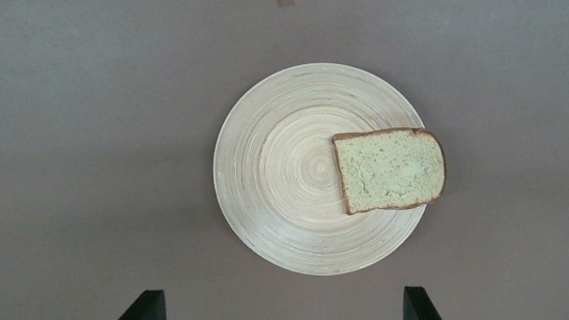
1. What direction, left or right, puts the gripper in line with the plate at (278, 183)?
left
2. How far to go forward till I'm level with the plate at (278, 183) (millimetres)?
418 millimetres
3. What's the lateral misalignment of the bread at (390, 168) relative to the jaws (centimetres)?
right by 11.5 centimetres
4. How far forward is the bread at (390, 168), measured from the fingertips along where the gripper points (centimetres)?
37.7 centimetres
